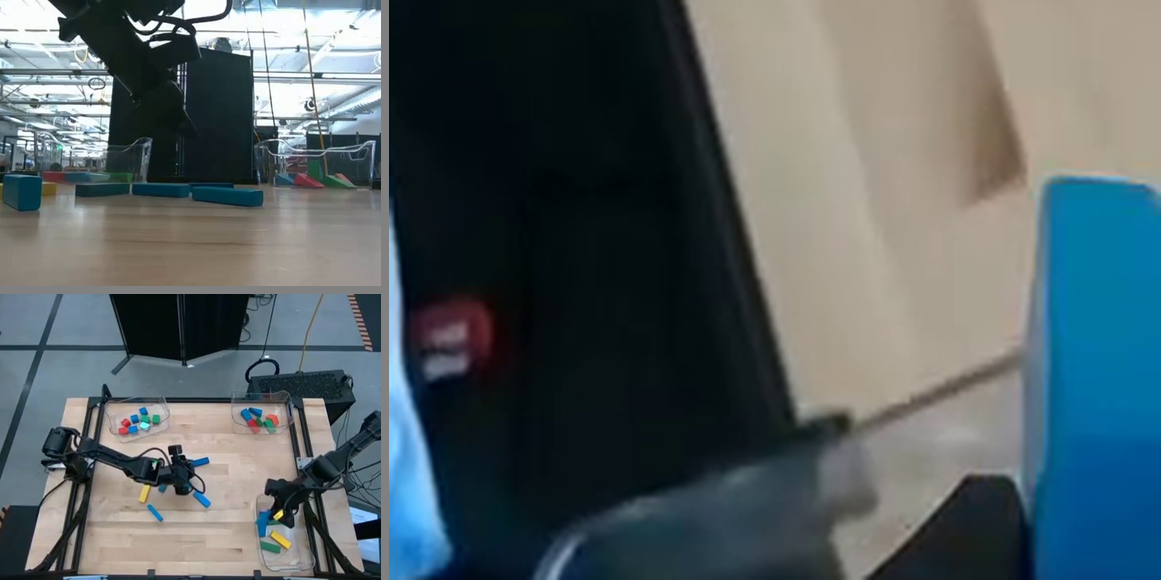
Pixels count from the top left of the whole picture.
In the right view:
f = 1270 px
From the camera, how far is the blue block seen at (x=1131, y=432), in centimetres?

8.1 centimetres.

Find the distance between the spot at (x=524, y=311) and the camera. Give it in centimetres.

71.6 centimetres.

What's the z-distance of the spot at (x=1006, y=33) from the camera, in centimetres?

29.3 centimetres.

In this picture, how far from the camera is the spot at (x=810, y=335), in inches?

13.5 inches.

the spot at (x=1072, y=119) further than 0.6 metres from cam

No.

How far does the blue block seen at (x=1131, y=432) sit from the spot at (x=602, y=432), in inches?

24.2 inches.

